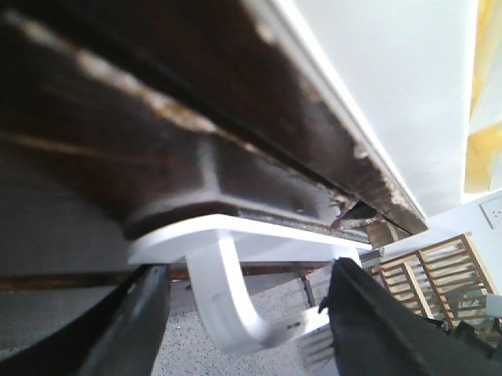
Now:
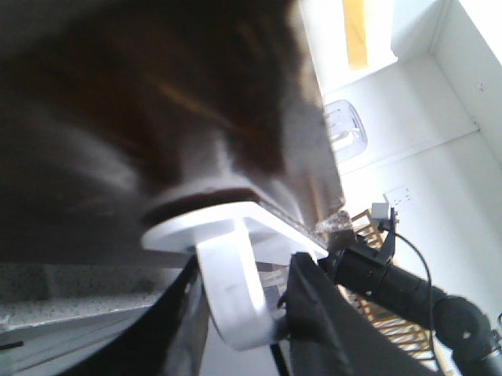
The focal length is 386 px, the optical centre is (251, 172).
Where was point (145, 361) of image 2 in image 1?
on the gripper
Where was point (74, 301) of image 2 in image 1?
out of view
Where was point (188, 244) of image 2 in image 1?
moved
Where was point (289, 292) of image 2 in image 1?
on the gripper
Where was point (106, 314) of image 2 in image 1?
out of view
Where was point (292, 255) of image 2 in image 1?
moved
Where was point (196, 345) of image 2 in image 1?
on the gripper
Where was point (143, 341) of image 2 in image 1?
on the gripper
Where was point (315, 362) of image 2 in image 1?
on the gripper
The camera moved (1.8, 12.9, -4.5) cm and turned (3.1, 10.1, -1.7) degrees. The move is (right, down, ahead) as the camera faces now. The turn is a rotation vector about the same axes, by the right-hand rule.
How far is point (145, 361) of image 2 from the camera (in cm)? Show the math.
Same point in image 1: it moves with the camera, so can't triangulate
Depth ≈ 6.4 cm
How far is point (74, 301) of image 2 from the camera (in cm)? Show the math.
Same point in image 1: out of view, so can't triangulate
Depth ≈ 25.6 cm
